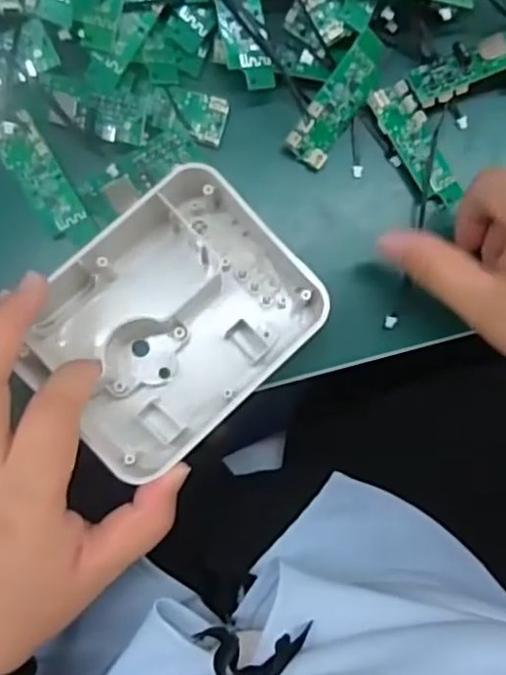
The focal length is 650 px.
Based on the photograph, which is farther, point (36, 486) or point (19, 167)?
point (19, 167)

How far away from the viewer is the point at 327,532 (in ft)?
1.20

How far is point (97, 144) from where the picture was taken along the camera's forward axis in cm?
33.9

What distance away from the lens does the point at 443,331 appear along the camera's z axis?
0.34 metres

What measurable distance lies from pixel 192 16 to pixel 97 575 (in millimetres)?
270

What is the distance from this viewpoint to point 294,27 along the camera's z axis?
1.118 feet

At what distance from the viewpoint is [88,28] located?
32.8 cm

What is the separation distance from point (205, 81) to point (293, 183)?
2.74 inches

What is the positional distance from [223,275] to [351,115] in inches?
4.24

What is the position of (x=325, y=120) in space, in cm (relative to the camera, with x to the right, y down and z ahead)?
(3.9, -11.2, 34.1)

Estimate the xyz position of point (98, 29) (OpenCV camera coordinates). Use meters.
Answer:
(-0.071, -0.146, 0.328)

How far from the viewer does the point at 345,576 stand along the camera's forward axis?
13.75 inches

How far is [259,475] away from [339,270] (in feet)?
0.86

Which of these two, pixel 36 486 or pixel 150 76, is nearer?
pixel 36 486

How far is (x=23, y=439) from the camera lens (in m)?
0.27

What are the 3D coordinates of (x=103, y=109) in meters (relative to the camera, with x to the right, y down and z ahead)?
(-0.071, -0.110, 0.333)

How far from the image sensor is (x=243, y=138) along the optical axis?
34.9 cm

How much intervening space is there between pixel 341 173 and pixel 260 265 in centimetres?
6.7

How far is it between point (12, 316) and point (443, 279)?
0.18 m

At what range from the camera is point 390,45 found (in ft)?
1.15
